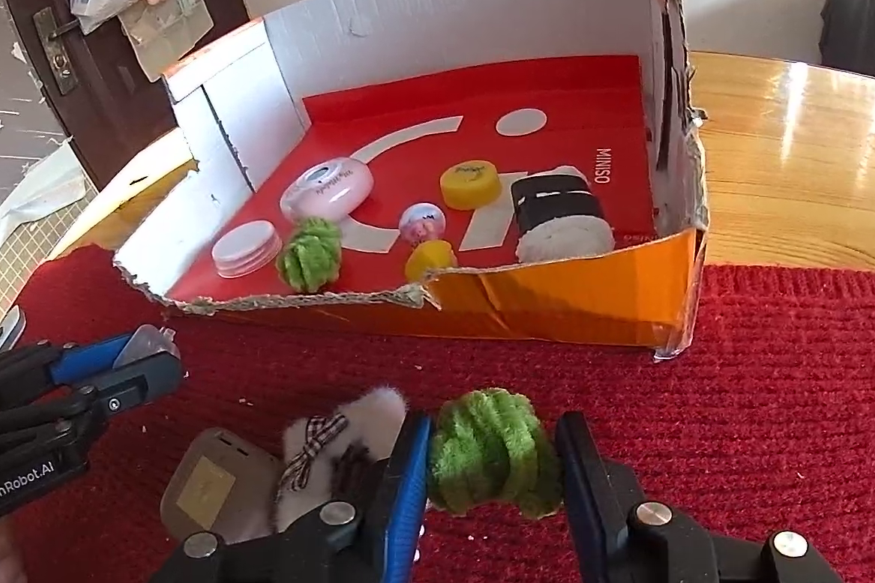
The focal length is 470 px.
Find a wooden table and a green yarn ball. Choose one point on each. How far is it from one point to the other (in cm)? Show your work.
Wooden table: at (831, 166), depth ≈ 20.8 cm
Green yarn ball: at (490, 463), depth ≈ 10.2 cm
Gap in the image plane ≈ 23.2 cm
Depth gap = 20.8 − 10.2 = 10.6 cm
Distance = √(gap in the image plane² + depth gap²) = √(23.2² + 10.6²) = 25.5 cm
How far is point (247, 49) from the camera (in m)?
0.264
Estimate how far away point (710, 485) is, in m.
0.119
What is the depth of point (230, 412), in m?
0.171
